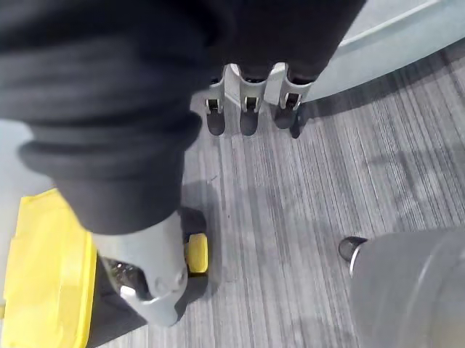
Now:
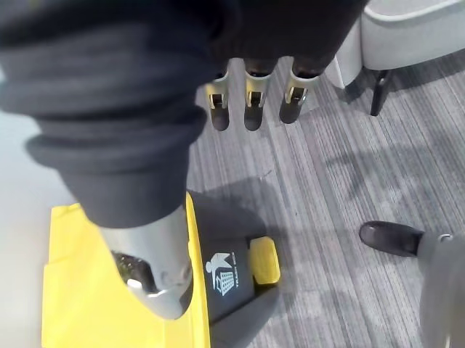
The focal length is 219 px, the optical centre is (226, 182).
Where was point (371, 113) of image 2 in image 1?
[292, 136]
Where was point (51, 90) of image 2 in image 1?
on the gripper
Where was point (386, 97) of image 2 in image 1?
[306, 122]
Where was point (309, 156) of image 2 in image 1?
[243, 169]
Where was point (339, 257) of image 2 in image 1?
[252, 254]
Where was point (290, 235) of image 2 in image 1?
[222, 234]
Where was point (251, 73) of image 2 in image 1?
on the gripper
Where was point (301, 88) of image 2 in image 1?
on the gripper
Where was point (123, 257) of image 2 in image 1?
on the gripper
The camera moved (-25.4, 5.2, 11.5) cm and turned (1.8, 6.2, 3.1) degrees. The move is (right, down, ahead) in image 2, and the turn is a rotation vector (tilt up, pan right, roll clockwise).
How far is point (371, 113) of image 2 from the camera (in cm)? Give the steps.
Match in image 1: (292, 136)
Lens distortion: small
Without the rotation = (292, 136) rotated by (-1.8, -6.2, -3.1) degrees = (264, 141)
Disparity in x = 264 - 371 = -107 px
Pixels from centre = 264 - 226 = 38 px
Depth = (focal length × move right - pixels from centre × move ahead) / disparity = (219 × (-25.4) - 38 × 11.5) / (-107) = (-5562.6 - 437) / (-107) = -5999.6 / (-107) = 56.1 cm
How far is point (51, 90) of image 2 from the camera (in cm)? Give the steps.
Match in image 1: it moves with the camera, so can't triangulate
Depth ≈ 4.2 cm
